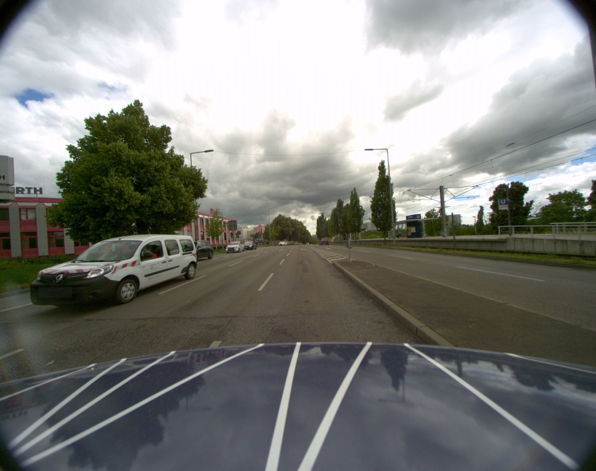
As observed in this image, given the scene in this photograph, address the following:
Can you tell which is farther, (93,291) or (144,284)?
(144,284)

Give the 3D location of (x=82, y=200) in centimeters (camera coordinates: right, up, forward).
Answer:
(-1327, 226, 1283)

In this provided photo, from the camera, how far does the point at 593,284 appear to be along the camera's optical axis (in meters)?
6.02

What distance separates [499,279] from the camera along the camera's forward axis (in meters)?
7.13

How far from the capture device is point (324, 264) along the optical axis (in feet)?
40.9

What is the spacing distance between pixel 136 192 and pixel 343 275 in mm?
15501

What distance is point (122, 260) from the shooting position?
6.97m

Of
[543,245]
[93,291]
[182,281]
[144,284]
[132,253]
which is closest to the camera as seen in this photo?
[93,291]

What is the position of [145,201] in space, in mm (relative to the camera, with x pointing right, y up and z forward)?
(-9891, 2359, 13505)

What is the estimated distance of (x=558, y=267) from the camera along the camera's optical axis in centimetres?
831

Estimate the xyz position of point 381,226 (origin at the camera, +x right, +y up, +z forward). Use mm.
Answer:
(10083, 1361, 25545)

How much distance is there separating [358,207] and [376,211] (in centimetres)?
1055

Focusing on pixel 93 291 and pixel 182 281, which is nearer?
pixel 93 291

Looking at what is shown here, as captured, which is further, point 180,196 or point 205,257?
point 205,257

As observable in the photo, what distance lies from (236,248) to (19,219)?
24.7 metres

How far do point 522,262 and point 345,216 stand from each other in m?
32.2

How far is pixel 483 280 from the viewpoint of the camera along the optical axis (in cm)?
706

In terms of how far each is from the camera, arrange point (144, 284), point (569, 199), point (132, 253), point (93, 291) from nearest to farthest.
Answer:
point (93, 291), point (144, 284), point (132, 253), point (569, 199)

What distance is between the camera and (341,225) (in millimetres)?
42023

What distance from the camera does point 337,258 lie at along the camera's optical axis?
15421mm

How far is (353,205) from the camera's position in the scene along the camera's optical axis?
3642 centimetres

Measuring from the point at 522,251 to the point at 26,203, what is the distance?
165 ft

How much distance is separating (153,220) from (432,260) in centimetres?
1858
